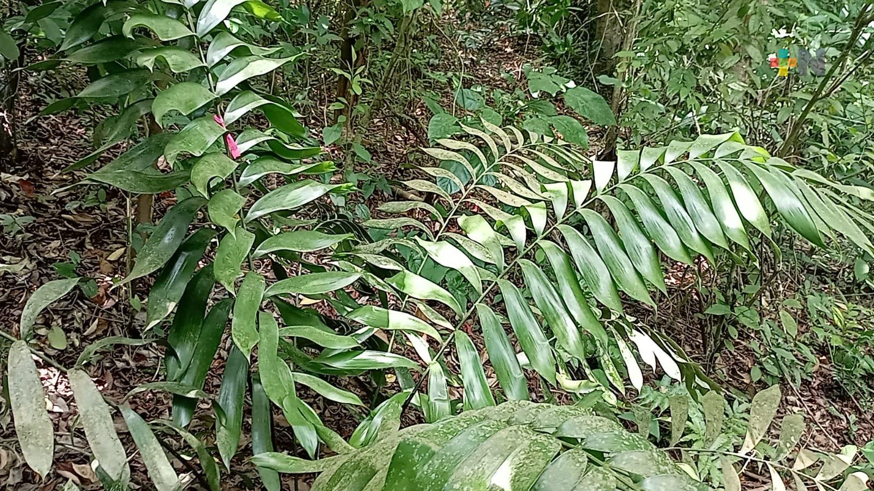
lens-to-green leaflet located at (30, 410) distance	1.07m.
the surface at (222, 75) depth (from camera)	1.39m.
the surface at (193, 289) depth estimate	1.40m.
